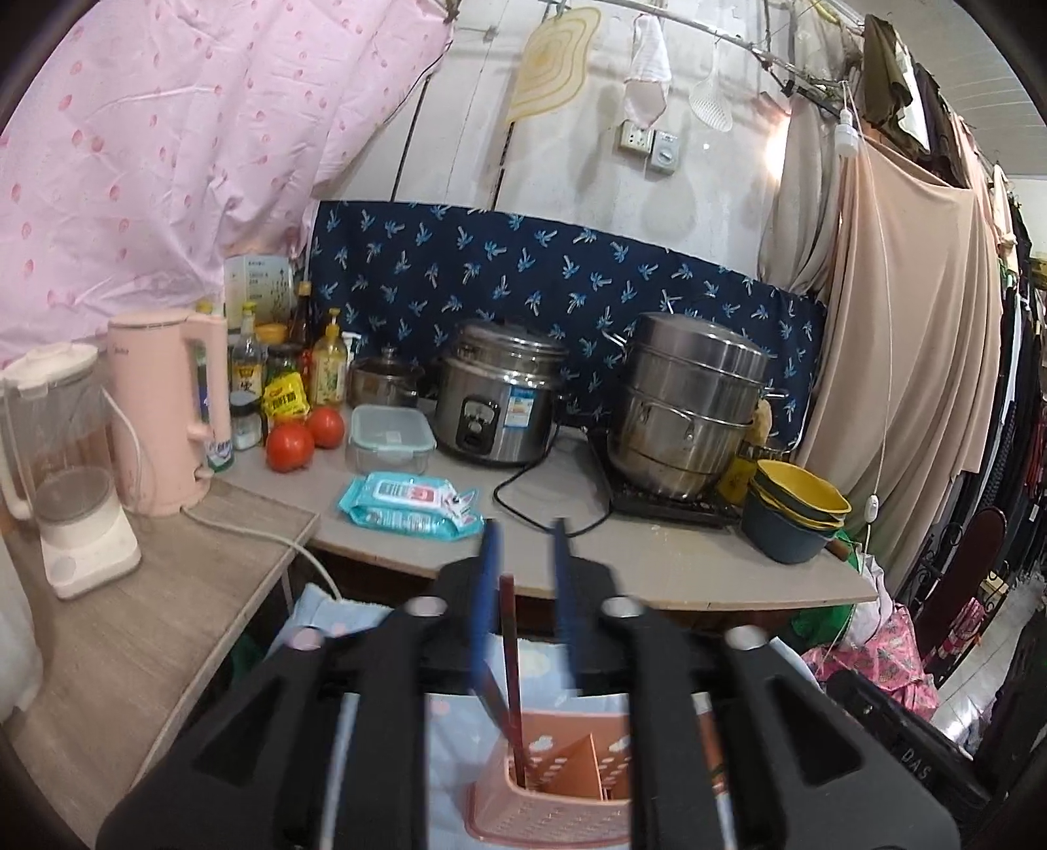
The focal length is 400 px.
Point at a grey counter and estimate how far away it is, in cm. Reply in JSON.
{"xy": [654, 556], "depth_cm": 60.3}
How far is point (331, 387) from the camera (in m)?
0.805
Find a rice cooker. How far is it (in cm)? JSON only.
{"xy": [497, 406], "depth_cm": 71.9}
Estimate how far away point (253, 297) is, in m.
0.722
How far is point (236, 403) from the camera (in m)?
0.562
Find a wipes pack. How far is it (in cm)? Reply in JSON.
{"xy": [409, 501], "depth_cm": 53.1}
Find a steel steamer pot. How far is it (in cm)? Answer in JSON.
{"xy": [687, 412], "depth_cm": 64.1}
